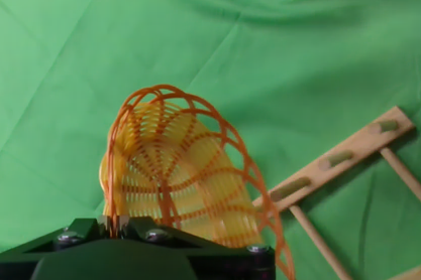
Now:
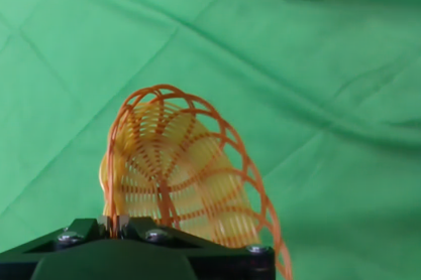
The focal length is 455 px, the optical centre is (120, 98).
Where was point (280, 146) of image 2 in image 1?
[205, 45]
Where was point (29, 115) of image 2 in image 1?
[7, 66]
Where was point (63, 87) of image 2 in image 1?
[29, 34]
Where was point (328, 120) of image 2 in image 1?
[240, 12]
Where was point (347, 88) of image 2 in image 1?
out of view
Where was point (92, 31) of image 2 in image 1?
out of view
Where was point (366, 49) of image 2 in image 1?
out of view
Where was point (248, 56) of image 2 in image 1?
out of view
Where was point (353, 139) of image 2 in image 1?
[262, 24]
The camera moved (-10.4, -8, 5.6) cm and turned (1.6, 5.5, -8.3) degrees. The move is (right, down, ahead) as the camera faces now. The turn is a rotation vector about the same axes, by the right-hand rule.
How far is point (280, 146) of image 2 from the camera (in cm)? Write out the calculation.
Match in image 1: (205, 45)
Lens distortion: small
Without the rotation = (205, 45) rotated by (-1.6, -5.5, 8.3) degrees = (166, 68)
Disparity in x = 166 - 280 = -114 px
Pixels from centre = 166 - 120 = 46 px
Depth = (focal length * move right - pixels from centre * move ahead) / disparity = (455 * (-10.4) - 46 * 5.6) / (-114) = (-4732 - 257.6) / (-114) = -4989.6 / (-114) = 43.8 cm
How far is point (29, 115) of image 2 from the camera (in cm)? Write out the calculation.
Match in image 1: (7, 66)
Lens distortion: small
Without the rotation = (7, 66) rotated by (-1.6, -5.5, 8.3) degrees = (-35, 58)
Disparity in x = -35 - 29 = -64 px
Pixels from centre = -35 - 120 = -155 px
Depth = (focal length * move right - pixels from centre * move ahead) / disparity = (455 * (-10.4) - (-155) * 5.6) / (-64) = (-4732 - (-868)) / (-64) = -3864 / (-64) = 60.4 cm
